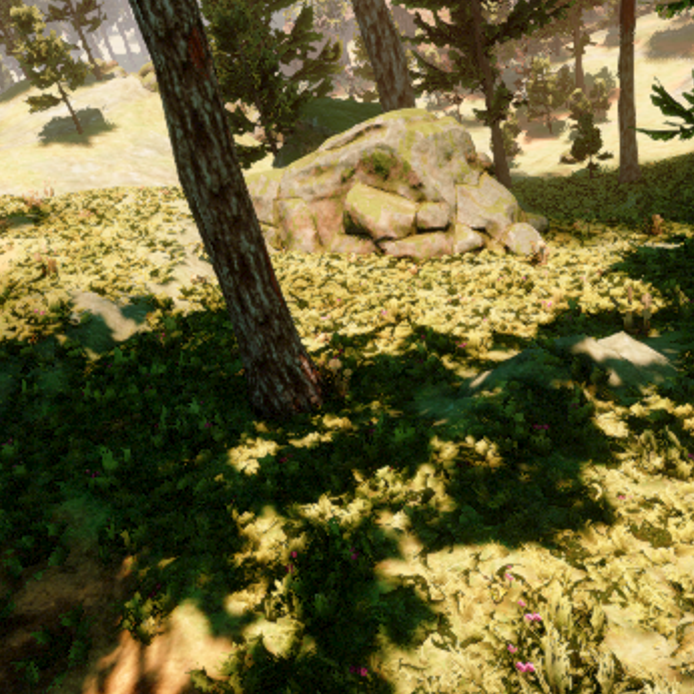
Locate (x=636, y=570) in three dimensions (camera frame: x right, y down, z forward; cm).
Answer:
(233, 179, 556)

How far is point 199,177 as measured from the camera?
23.4 feet

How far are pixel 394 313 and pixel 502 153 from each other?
26.0 meters

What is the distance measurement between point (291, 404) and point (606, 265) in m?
9.50

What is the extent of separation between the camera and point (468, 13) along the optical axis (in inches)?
1328

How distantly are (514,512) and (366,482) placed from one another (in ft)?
5.02

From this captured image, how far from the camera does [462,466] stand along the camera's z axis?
22.6 ft

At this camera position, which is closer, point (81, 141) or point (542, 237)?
point (542, 237)

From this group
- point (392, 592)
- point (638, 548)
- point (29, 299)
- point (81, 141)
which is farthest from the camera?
point (81, 141)

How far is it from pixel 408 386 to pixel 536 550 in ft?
12.5

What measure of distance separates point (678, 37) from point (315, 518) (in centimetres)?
7391

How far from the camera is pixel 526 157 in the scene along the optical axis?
47888 mm

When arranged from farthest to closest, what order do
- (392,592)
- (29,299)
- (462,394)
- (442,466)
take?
1. (29,299)
2. (462,394)
3. (442,466)
4. (392,592)

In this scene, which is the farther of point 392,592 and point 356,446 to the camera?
point 356,446

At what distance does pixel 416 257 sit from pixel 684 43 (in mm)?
61763

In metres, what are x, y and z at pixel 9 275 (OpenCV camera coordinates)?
(-8.29, -1.77, 15.03)

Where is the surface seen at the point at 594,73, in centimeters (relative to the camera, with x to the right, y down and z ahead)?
(2439, -2737, 6386)

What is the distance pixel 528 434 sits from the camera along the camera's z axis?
747cm

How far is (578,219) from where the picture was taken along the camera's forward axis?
21.0 meters

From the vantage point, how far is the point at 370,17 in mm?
26149

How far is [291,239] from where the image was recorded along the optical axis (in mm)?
19308

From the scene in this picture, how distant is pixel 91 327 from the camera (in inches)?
492

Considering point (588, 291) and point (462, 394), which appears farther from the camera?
point (588, 291)
